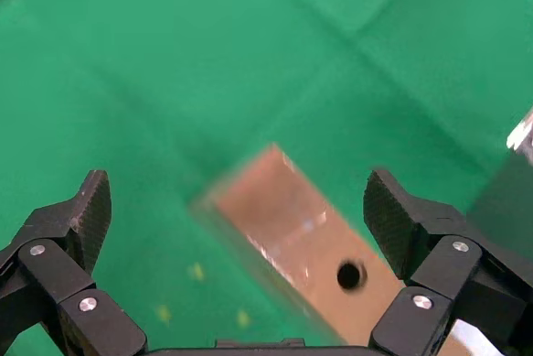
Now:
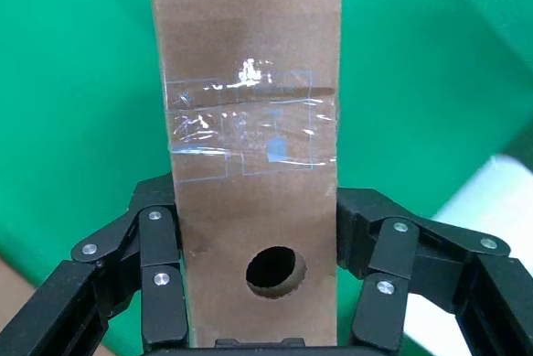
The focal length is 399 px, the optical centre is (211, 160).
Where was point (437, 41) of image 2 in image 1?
[390, 129]
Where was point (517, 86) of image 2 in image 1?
[461, 167]
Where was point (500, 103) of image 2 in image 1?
[450, 182]
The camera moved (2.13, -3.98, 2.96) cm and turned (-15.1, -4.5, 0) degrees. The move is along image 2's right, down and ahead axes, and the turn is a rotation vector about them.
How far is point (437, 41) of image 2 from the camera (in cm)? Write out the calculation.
Match in image 1: (390, 129)
Lens distortion: small
Corrected for the turn = (390, 129) rotated by (15.1, 4.5, 0) degrees = (441, 15)
Disparity in y = 15 - 41 = -26 px
Pixels from centre = 15 - 160 = -145 px
Depth = (focal length · move down - pixels from centre · move ahead) / disparity = (399 · (-3.98) - (-145) · 2.96) / (-26) = (-1588.02 - (-429.2)) / (-26) = -1158.82 / (-26) = 44.6 cm
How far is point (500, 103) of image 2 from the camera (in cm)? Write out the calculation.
Match in image 1: (450, 182)
Lens distortion: small
Corrected for the turn = (450, 182) rotated by (15.1, 4.5, 0) degrees = (501, 74)
Disparity in y = 74 - 103 = -29 px
Pixels from centre = 74 - 160 = -86 px
Depth = (focal length · move down - pixels from centre · move ahead) / disparity = (399 · (-3.98) - (-86) · 2.96) / (-29) = (-1588.02 - (-254.56)) / (-29) = -1333.46 / (-29) = 46.0 cm
